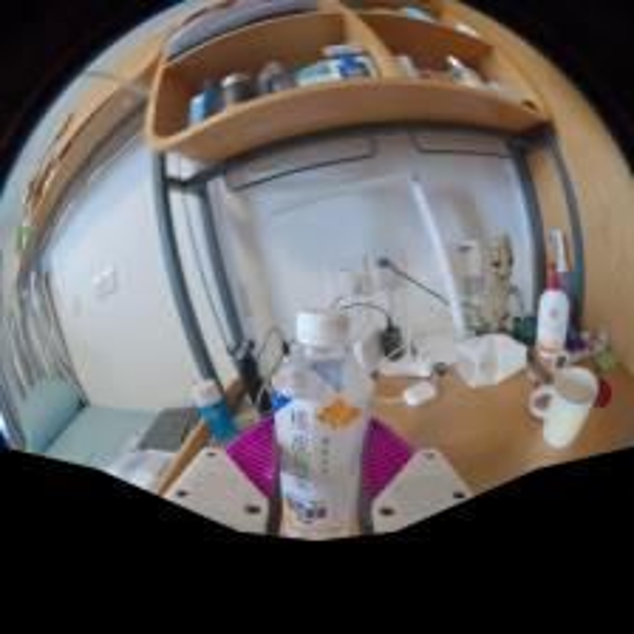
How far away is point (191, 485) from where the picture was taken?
0.210 feet

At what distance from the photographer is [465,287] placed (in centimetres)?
51.3

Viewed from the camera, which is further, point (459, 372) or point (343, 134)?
point (459, 372)

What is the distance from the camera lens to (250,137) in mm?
323

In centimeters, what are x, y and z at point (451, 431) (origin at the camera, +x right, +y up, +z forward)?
(19.0, -16.6, 28.8)

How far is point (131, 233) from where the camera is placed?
57.4 centimetres

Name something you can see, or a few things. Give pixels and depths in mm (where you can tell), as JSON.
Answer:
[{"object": "wooden shelf", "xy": [341, 108], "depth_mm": 283}, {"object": "white mug", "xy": [567, 408]}, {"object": "wooden desk", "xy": [482, 425], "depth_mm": 270}, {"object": "clear plastic water bottle", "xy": [321, 425]}]

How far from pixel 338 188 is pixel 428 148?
0.285 m

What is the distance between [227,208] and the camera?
1.754 ft

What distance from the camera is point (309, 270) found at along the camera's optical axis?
0.556 meters

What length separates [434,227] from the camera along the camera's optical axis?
0.438 m

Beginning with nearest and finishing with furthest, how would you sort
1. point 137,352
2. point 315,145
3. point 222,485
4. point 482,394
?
point 222,485 → point 482,394 → point 315,145 → point 137,352

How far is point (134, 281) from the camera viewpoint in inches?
24.20

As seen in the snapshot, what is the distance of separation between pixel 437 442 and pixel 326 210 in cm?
49.5

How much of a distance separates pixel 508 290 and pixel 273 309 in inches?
20.93

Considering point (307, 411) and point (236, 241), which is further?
point (236, 241)

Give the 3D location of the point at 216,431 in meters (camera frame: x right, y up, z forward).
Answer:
(-0.170, -0.194, 0.355)

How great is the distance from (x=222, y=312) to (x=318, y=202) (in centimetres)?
35.8
